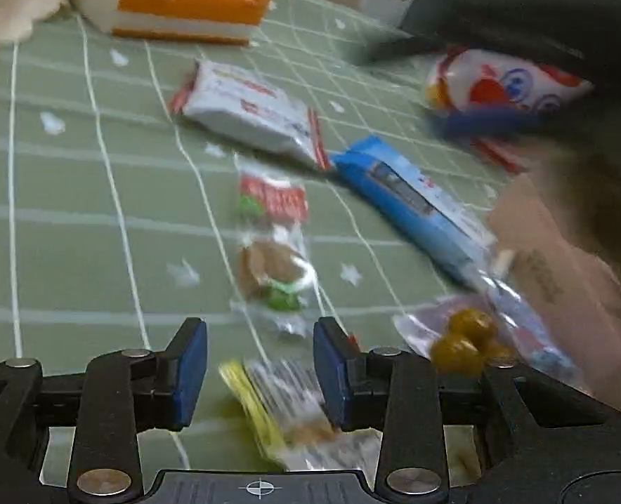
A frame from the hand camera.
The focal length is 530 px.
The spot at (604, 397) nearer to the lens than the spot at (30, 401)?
no
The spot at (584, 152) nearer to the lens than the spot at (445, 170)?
yes
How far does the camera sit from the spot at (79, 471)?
around 0.063 m
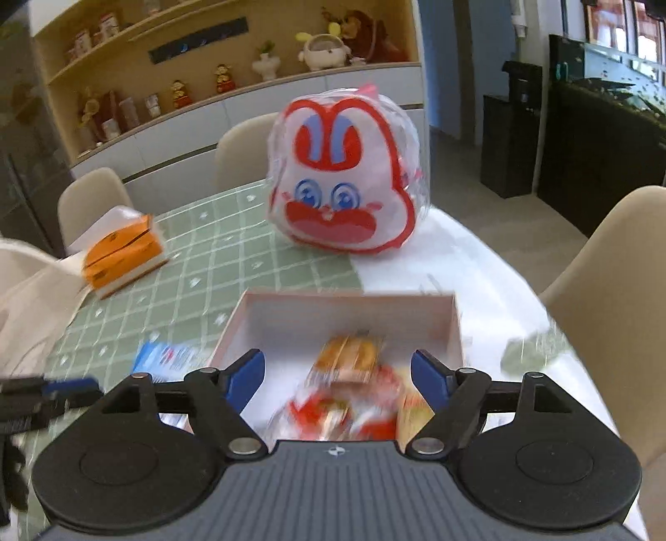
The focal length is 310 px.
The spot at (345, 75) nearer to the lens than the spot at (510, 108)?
yes
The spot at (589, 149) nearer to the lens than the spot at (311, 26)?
no
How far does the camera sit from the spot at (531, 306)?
around 0.290 m
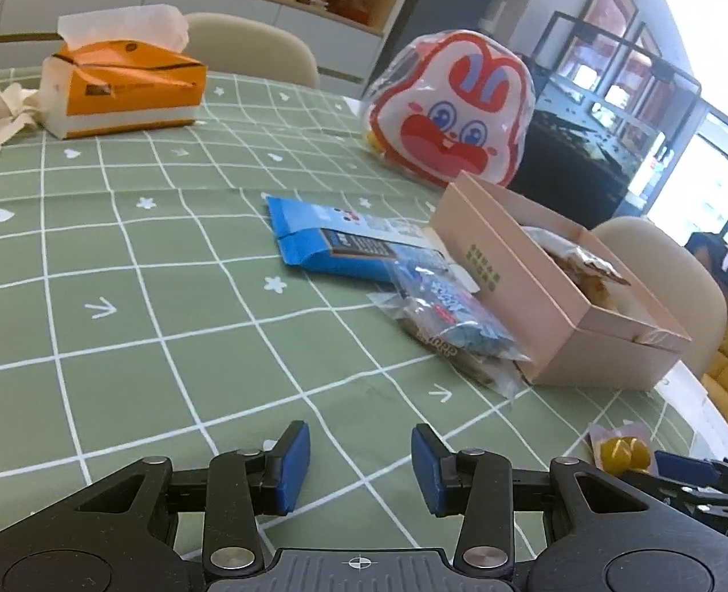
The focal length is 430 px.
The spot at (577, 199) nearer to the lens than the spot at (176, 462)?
no
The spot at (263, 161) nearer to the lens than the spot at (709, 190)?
yes
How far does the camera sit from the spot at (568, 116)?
around 2.047 m
